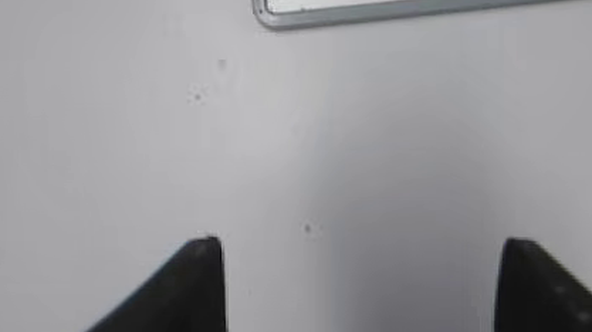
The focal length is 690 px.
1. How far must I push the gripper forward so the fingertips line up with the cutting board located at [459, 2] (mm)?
250 millimetres ahead.
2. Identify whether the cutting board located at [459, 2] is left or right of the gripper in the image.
Right, that's it.
